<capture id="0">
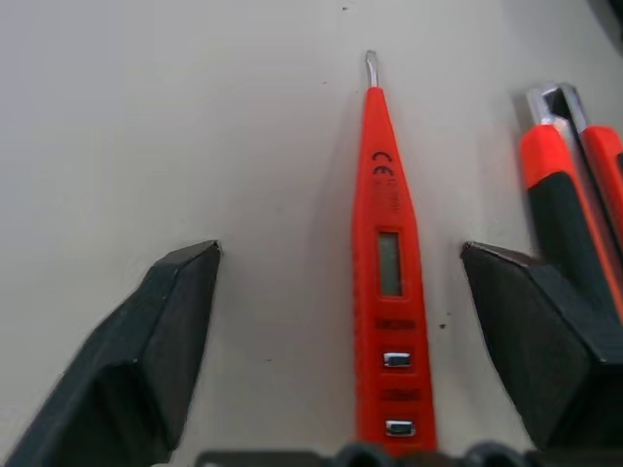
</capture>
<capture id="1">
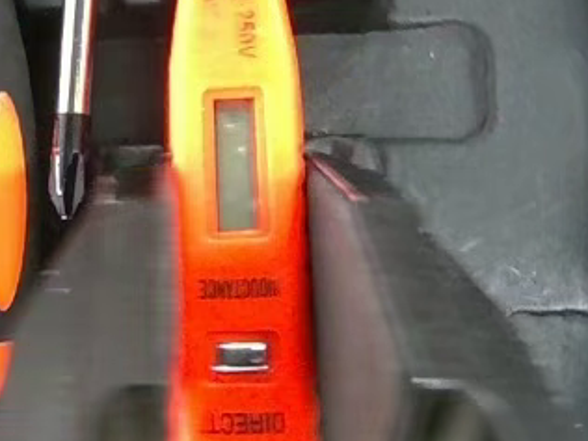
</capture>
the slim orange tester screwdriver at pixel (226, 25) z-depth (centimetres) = 9.3
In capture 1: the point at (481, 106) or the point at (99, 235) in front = point at (99, 235)
